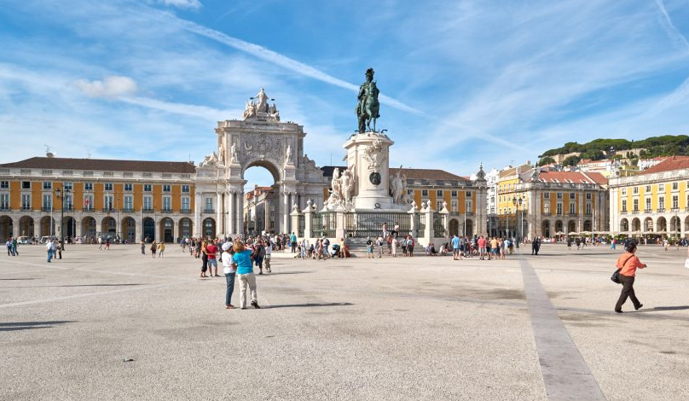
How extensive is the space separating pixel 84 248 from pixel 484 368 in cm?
5603

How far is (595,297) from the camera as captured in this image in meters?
11.8

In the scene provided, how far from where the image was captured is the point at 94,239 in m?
79.4

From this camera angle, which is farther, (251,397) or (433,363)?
(433,363)

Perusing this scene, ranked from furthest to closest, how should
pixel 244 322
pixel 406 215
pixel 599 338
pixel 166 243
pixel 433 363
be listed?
pixel 166 243
pixel 406 215
pixel 244 322
pixel 599 338
pixel 433 363

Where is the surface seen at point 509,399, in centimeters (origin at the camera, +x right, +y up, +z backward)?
(143, -172, -479)

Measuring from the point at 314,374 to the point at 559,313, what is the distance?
216 inches

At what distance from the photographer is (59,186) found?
81.4m

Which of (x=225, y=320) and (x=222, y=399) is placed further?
(x=225, y=320)

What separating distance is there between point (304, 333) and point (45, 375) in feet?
10.7

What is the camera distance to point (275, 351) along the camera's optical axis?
676 cm

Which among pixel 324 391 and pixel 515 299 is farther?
pixel 515 299

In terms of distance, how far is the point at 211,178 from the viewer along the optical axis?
80289mm

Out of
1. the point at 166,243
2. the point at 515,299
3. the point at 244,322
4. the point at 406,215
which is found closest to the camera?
the point at 244,322

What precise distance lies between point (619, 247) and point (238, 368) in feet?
190

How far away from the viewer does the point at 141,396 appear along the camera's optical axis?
199 inches

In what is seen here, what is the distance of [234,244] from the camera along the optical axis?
1119 centimetres

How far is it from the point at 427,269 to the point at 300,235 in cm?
2430

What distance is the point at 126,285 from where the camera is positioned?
49.7 ft

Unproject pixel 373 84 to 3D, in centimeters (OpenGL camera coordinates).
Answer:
(165, 644, -3148)

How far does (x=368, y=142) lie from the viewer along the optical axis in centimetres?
3015

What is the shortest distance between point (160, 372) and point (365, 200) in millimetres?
24552

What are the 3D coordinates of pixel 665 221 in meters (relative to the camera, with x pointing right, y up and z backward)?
(44.40, -2.88, -76.07)
